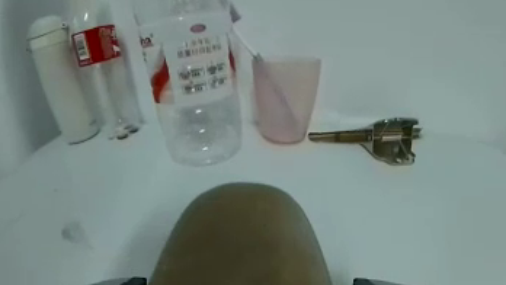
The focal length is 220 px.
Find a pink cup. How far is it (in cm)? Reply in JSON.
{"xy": [284, 83], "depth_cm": 22.3}
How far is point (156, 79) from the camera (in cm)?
18.5
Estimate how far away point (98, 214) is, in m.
0.19
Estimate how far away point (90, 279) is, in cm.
13.7
